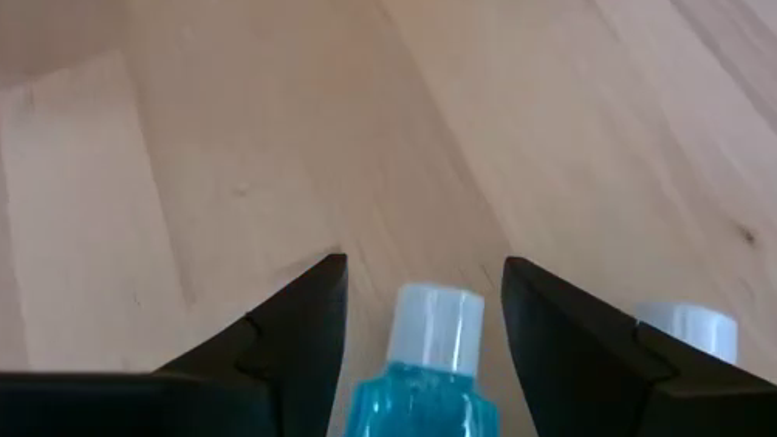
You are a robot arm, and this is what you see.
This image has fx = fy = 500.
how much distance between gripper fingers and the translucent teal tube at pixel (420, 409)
About 3.4 cm.
